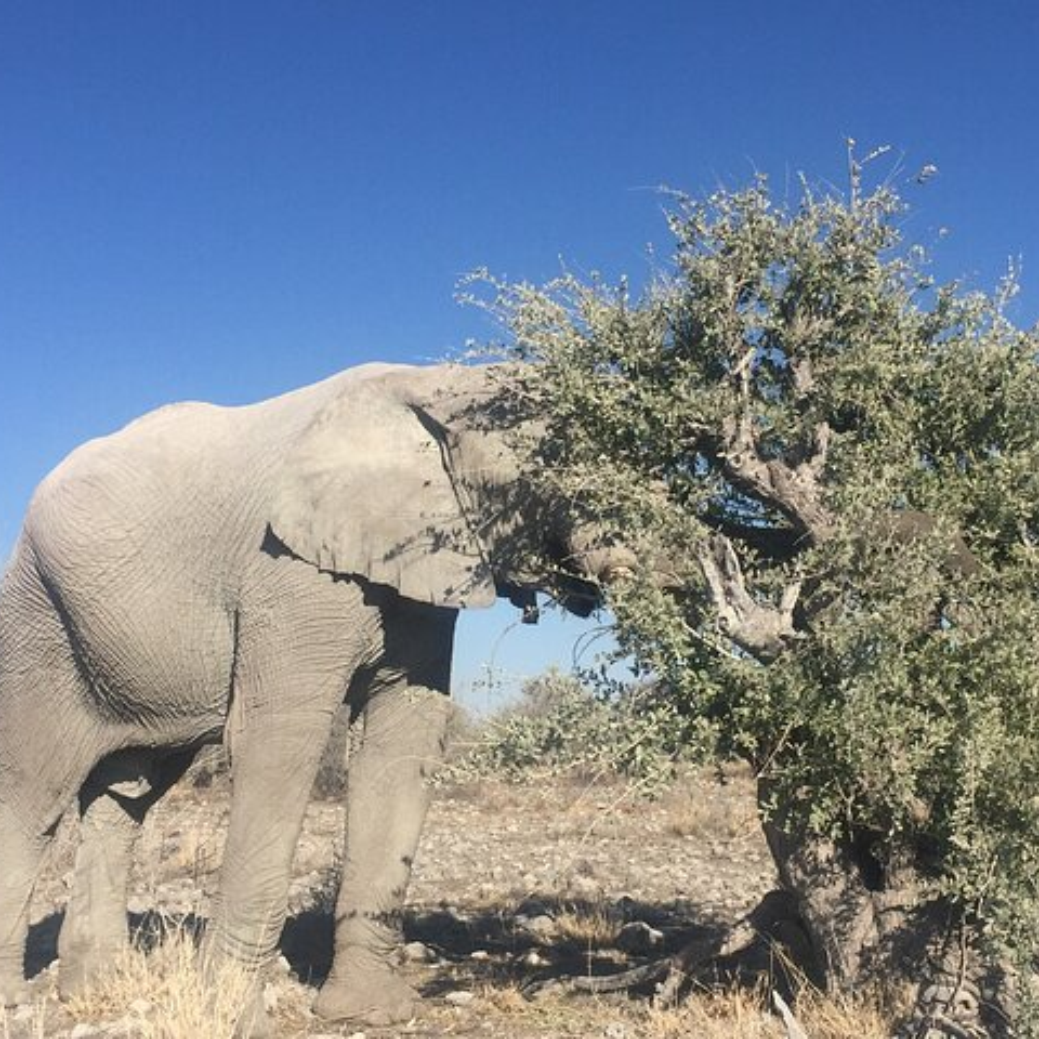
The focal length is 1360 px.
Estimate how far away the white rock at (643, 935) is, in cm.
985.9
